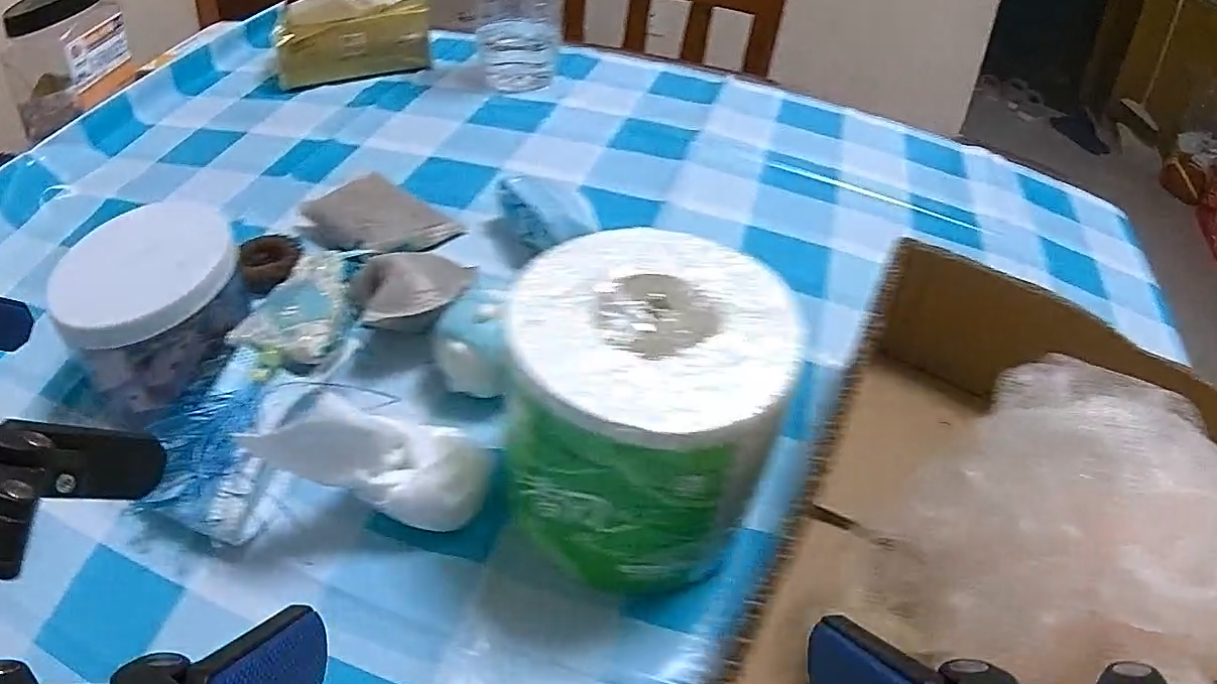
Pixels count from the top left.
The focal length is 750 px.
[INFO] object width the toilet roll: 84 millimetres
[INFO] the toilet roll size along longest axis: 130 millimetres
